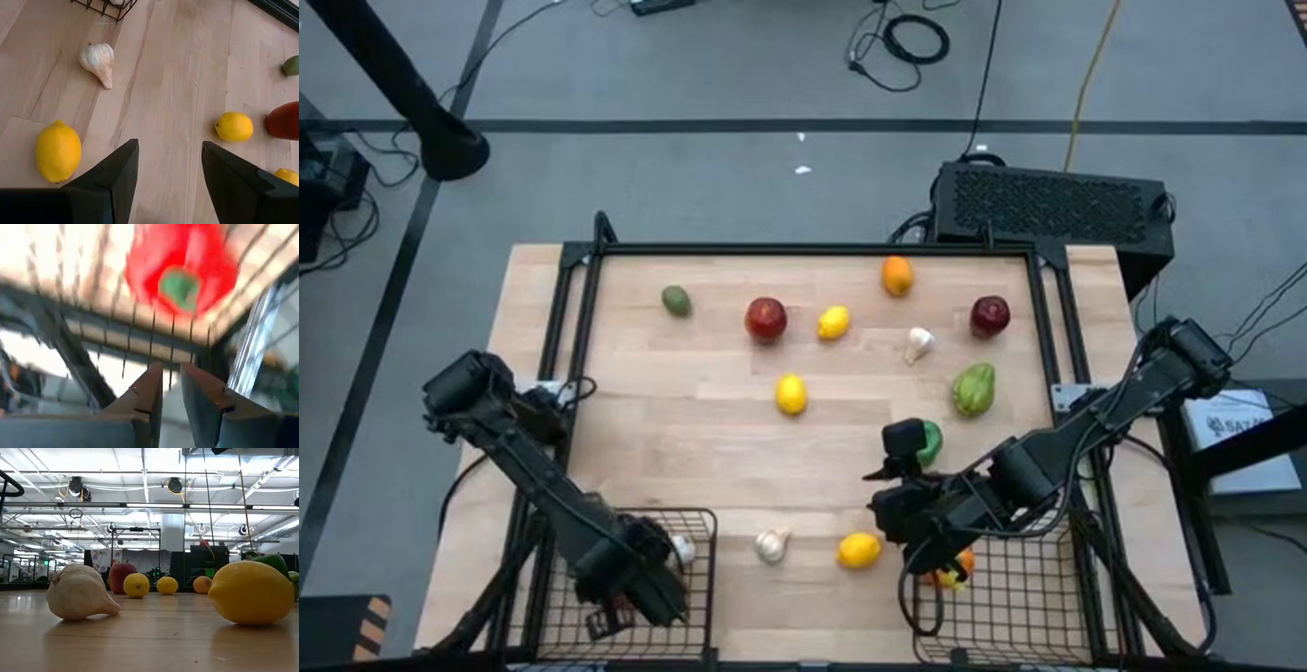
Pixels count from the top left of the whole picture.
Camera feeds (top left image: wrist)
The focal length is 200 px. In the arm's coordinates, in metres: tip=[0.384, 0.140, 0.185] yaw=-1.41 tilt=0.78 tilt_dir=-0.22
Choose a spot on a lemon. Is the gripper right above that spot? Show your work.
Lemon: at (58, 151)
Spot straight below the gripper: (112, 170)
Gap right in the image ≈ -0.069 m
Gap up in the image ≈ 0.014 m
Image right, in the arm's axes = (cos(yaw), sin(yaw)) = (cos(-1.41), sin(-1.41)) = (0.160, -0.987)
Image up, in the arm's axes = (-sin(yaw), cos(yaw)) = (0.987, 0.160)
Move = gap right · image right + gap up · image up = -0.069 · (0.160, -0.987) + 0.014 · (0.987, 0.160) = (0.003, 0.070) m
Goal = tip + move = (0.384, 0.140) + (0.003, 0.070) = (0.387, 0.210) m
Length of the move = √(0.003² + 0.070²) = 0.070 m
Lined up (within 0.02 m)? 0.070 ≥ 0.02, so no
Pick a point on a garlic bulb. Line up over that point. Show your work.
Garlic bulb: at (97, 60)
Spot straight below the gripper: (112, 170)
Gap right in the image ≈ -0.038 m
Gap up in the image ≈ 0.140 m
Image right, in the arm's axes = (cos(yaw), sin(yaw)) = (cos(-1.41), sin(-1.41)) = (0.160, -0.987)
Image up, in the arm's axes = (-sin(yaw), cos(yaw)) = (0.987, 0.160)
Move = gap right · image right + gap up · image up = -0.038 · (0.160, -0.987) + 0.140 · (0.987, 0.160) = (0.132, 0.060) m
Goal = tip + move = (0.384, 0.140) + (0.132, 0.060) = (0.516, 0.200) m
Length of the move = √(0.132² + 0.060²) = 0.145 m
Lined up already (within 0.02 m)? 0.145 ≥ 0.02, so no
